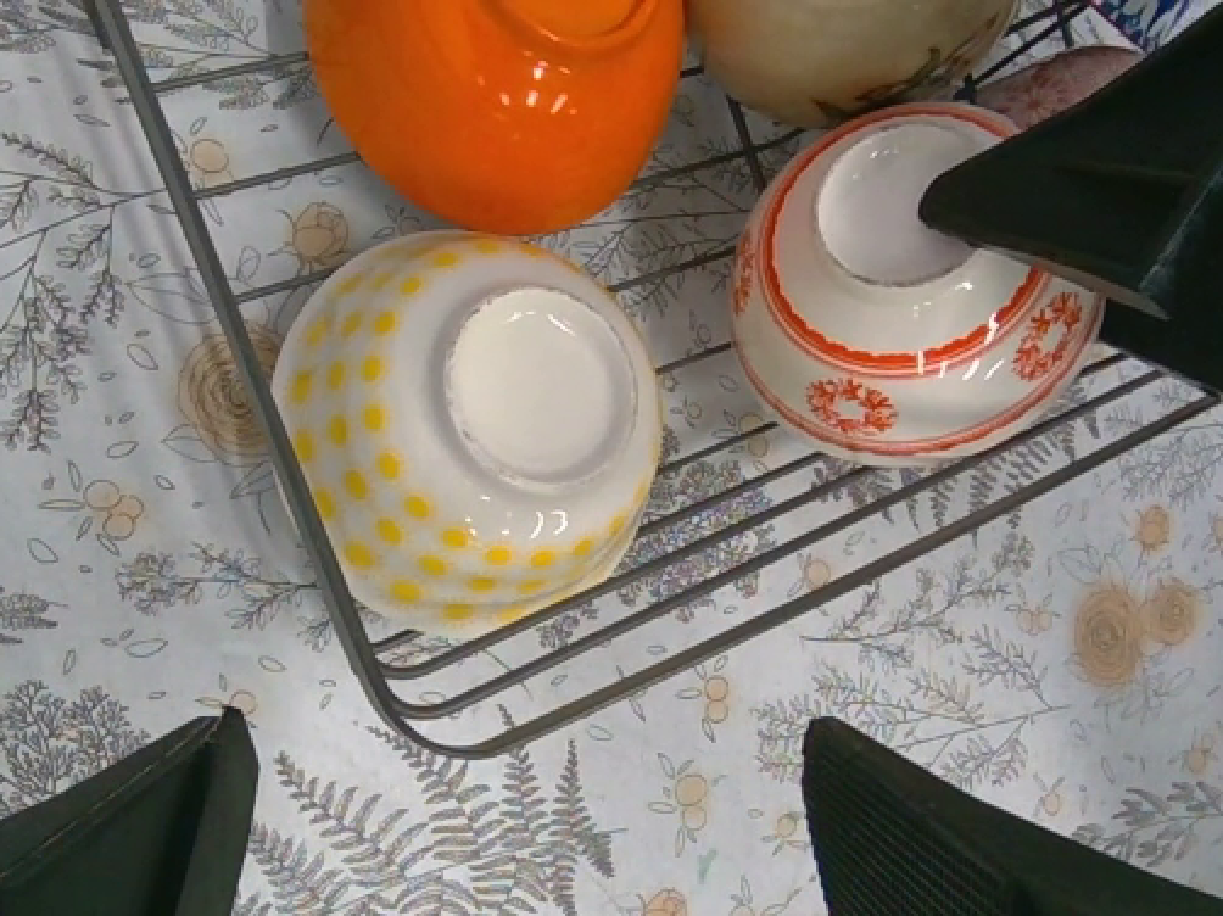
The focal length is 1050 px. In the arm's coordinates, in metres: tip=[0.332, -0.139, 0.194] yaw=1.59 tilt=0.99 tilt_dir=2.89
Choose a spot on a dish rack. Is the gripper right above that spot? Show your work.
Dish rack: at (749, 529)
Spot straight below the gripper: (295, 692)
Error right in the image: about 0.161 m
Error up in the image: about 0.058 m
Image right, in the arm's axes = (cos(yaw), sin(yaw)) = (cos(1.59), sin(1.59)) = (-0.019, 1.000)
Image up, in the arm's axes = (-sin(yaw), cos(yaw)) = (-1.000, -0.019)
Move = error right * image right + error up * image up = 0.161 * (-0.019, 1.000) + 0.058 * (-1.000, -0.019) = (-0.061, 0.160) m
Target = tip + move = (0.332, -0.139) + (-0.061, 0.160) = (0.271, 0.021) m
Distance to move = sqrt((-0.061)^2 + 0.160^2) = 0.171 m
Lined up (within 0.02 m)? 0.171 >= 0.02, so no
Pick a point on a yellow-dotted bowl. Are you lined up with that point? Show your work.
Yellow-dotted bowl: at (464, 378)
Spot straight below the gripper: (295, 692)
Error right in the image: about 0.027 m
Error up in the image: about 0.080 m
Image right, in the arm's axes = (cos(yaw), sin(yaw)) = (cos(1.59), sin(1.59)) = (-0.019, 1.000)
Image up, in the arm's axes = (-sin(yaw), cos(yaw)) = (-1.000, -0.019)
Move = error right * image right + error up * image up = 0.027 * (-0.019, 1.000) + 0.080 * (-1.000, -0.019) = (-0.081, 0.025) m
Target = tip + move = (0.332, -0.139) + (-0.081, 0.025) = (0.251, -0.114) m
Distance to move = sqrt((-0.081)^2 + 0.025^2) = 0.085 m
Lined up (within 0.02 m)? 0.085 >= 0.02, so no
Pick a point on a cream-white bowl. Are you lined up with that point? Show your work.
Cream-white bowl: at (914, 339)
Spot straight below the gripper: (295, 692)
Error right in the image: about 0.149 m
Error up in the image: about 0.098 m
Image right, in the arm's axes = (cos(yaw), sin(yaw)) = (cos(1.59), sin(1.59)) = (-0.019, 1.000)
Image up, in the arm's axes = (-sin(yaw), cos(yaw)) = (-1.000, -0.019)
Move = error right * image right + error up * image up = 0.149 * (-0.019, 1.000) + 0.098 * (-1.000, -0.019) = (-0.101, 0.147) m
Target = tip + move = (0.332, -0.139) + (-0.101, 0.147) = (0.231, 0.008) m
Distance to move = sqrt((-0.101)^2 + 0.147^2) = 0.178 m
Lined up (within 0.02 m)? 0.178 >= 0.02, so no
